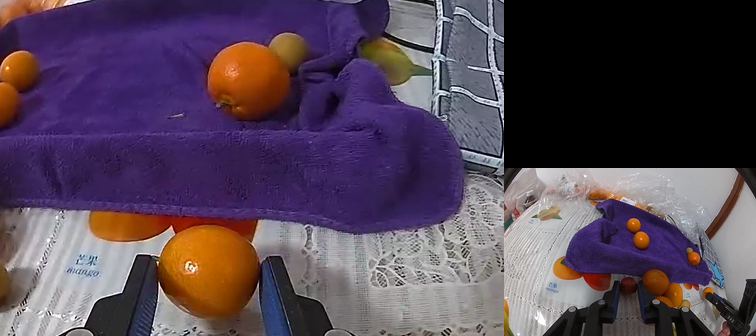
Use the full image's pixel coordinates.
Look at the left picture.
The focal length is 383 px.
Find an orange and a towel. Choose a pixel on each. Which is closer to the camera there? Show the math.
Orange: pixel (209, 272), depth: about 11.4 cm
Towel: pixel (176, 120), depth: about 22.0 cm
Comparison: 11.4 < 22.0
Answer: orange
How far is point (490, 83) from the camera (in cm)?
17.2
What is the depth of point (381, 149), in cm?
13.4
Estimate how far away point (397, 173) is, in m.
0.14
